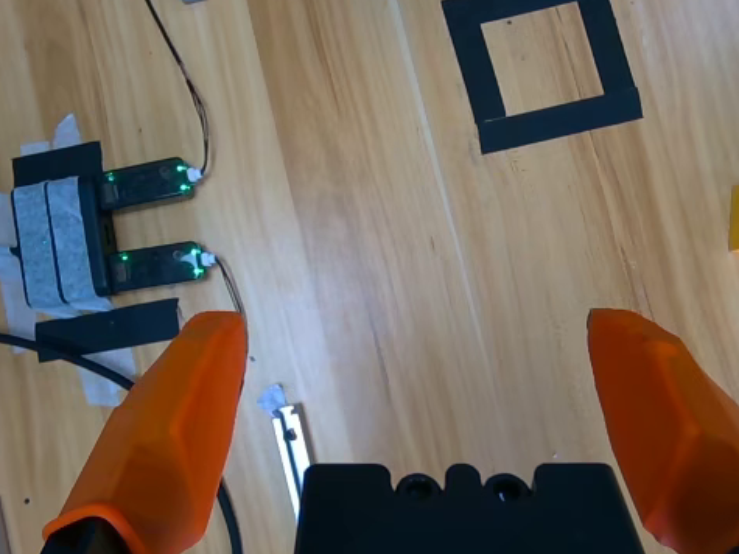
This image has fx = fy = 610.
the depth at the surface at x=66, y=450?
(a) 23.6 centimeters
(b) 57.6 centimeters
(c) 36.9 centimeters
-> c
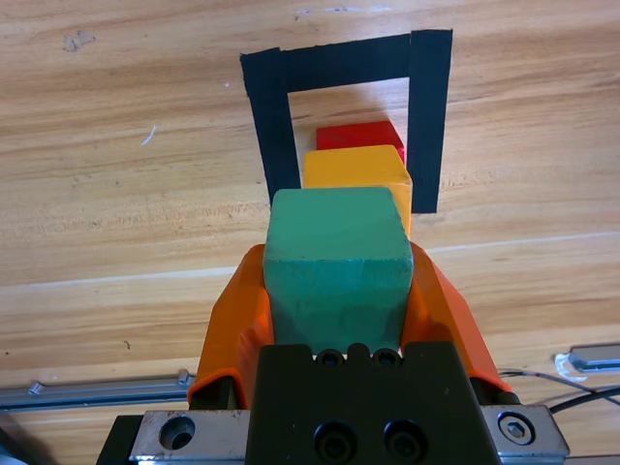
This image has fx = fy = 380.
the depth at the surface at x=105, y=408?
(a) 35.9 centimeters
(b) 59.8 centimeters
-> a
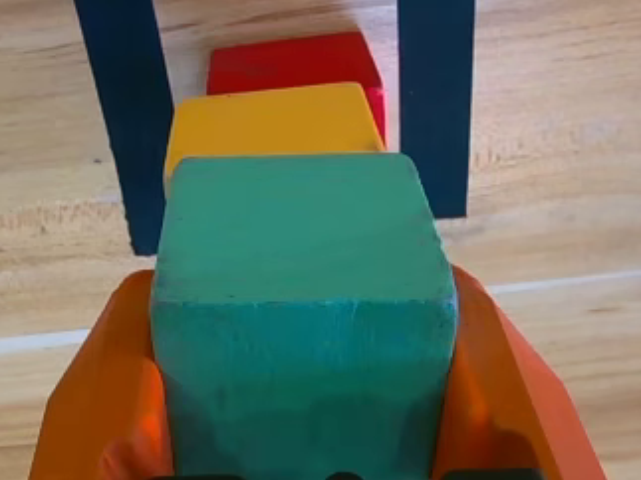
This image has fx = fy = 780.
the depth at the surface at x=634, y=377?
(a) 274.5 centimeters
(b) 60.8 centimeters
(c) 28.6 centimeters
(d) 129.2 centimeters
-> c
